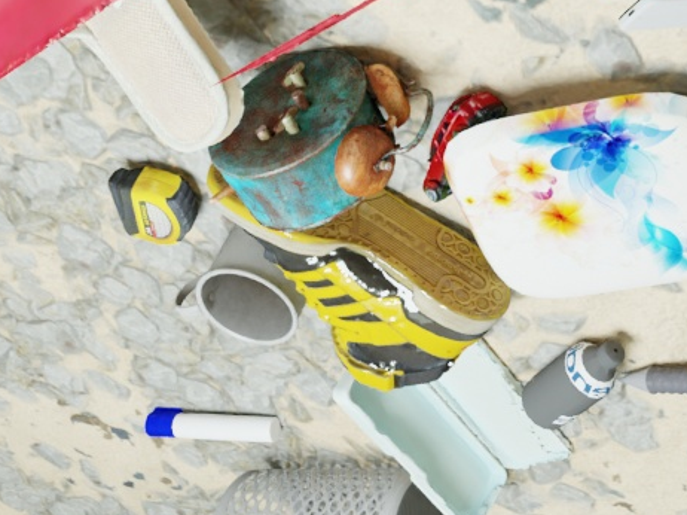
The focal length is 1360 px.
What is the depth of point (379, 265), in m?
0.98
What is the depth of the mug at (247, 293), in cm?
108.3
